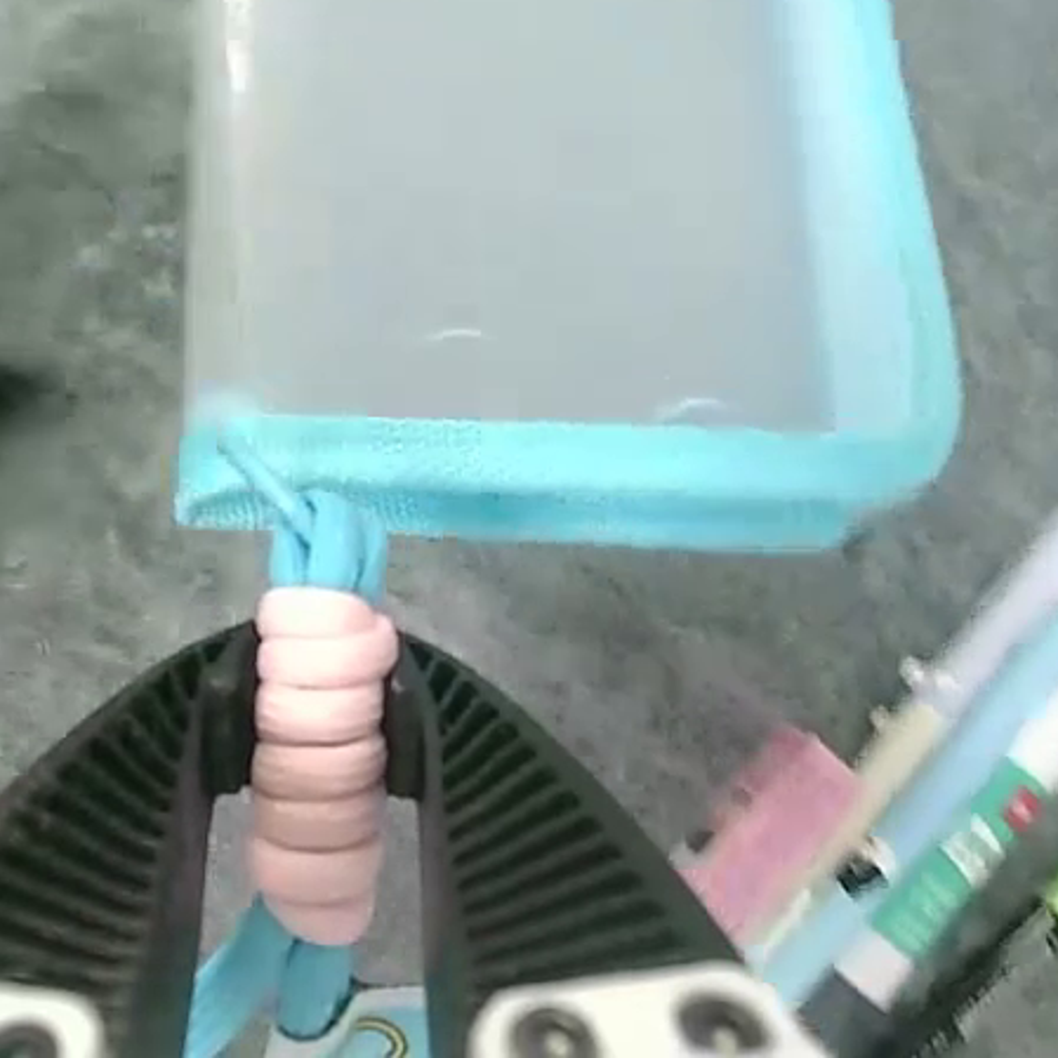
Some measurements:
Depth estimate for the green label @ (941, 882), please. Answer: Its depth is about 231 mm.
